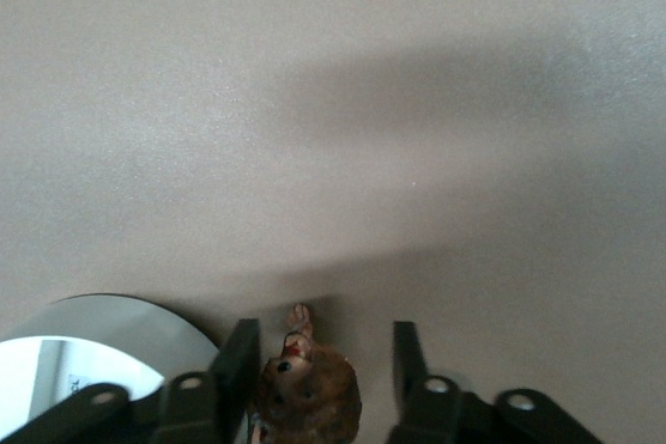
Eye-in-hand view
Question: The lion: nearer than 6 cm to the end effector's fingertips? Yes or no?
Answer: Yes.

